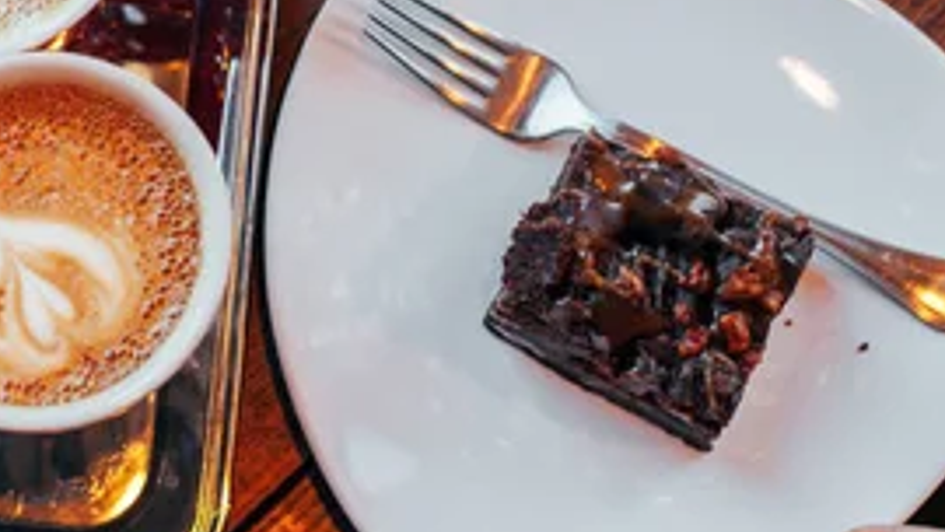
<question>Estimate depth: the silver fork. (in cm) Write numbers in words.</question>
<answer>Seventy-five centimetres</answer>
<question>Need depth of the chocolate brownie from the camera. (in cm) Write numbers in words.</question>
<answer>Seventy-two centimetres</answer>
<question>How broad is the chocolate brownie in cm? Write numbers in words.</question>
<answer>Seven centimetres</answer>
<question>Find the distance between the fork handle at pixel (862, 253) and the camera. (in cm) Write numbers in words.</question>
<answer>Seventy-five centimetres</answer>
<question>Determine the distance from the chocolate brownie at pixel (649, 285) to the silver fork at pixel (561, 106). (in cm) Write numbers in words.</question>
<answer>Six centimetres</answer>
